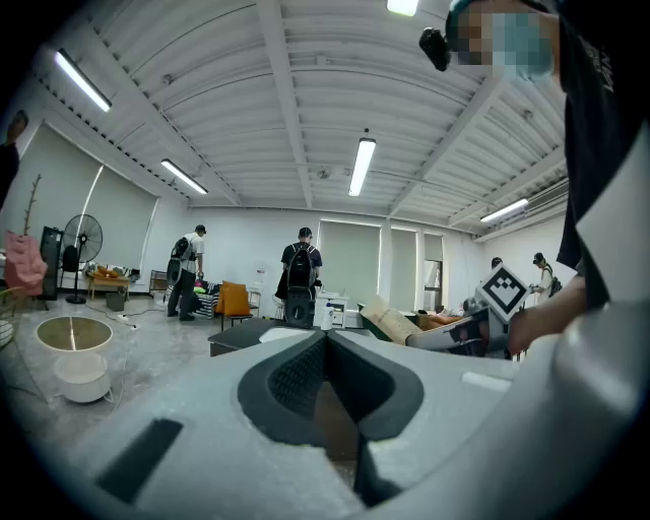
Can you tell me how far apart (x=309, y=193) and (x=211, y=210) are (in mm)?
3012

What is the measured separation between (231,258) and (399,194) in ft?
13.710

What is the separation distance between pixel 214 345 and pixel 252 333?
197 mm

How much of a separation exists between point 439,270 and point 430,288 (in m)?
0.606

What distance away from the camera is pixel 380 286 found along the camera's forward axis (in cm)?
353.0

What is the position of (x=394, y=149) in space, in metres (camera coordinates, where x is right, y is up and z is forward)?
(0.991, 1.538, 1.814)

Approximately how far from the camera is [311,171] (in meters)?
2.545

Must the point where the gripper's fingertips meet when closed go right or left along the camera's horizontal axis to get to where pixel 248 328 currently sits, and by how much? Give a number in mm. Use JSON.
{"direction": "left", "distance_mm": 429}

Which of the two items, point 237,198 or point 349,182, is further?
point 237,198

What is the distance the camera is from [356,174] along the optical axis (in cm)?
203.7

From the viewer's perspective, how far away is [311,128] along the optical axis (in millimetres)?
1640

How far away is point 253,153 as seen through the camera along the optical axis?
2114 mm

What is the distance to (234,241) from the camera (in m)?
3.585

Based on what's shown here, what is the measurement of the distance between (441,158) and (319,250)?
2964 mm

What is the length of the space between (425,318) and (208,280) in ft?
16.549

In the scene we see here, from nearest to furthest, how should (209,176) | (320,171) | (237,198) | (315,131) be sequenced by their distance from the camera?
1. (315,131)
2. (320,171)
3. (209,176)
4. (237,198)

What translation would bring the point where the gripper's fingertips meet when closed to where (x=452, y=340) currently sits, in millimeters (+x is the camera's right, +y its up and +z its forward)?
(161, -58, 44)

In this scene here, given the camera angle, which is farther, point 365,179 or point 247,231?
point 247,231

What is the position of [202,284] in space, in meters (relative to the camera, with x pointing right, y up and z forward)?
(-3.069, -0.693, 3.216)

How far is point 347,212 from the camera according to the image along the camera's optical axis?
357.5 centimetres

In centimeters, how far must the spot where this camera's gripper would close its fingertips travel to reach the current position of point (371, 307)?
17.7

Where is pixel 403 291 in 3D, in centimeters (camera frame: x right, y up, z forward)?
(196.9, -87.1, 354.6)

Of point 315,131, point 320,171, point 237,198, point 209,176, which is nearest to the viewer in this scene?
point 315,131

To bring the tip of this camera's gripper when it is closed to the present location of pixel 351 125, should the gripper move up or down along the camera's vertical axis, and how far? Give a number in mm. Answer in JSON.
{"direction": "up", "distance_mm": 1702}

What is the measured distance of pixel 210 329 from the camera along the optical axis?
209.8 centimetres

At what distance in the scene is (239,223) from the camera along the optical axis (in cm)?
368.3
